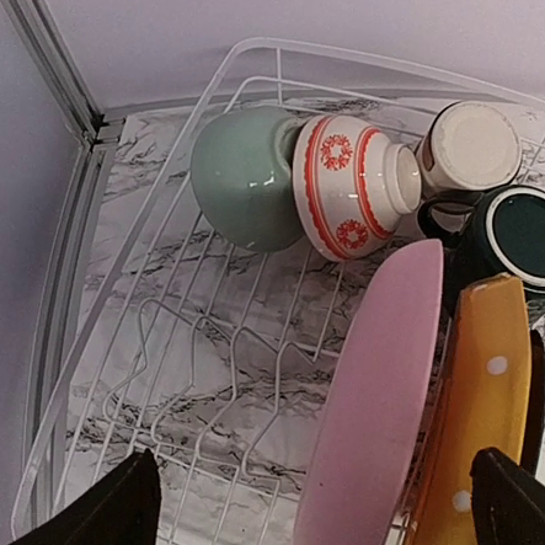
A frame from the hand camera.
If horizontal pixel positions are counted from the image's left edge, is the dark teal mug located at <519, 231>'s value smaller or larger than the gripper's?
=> larger
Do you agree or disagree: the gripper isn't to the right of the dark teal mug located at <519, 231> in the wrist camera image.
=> agree
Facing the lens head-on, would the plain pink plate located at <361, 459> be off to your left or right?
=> left
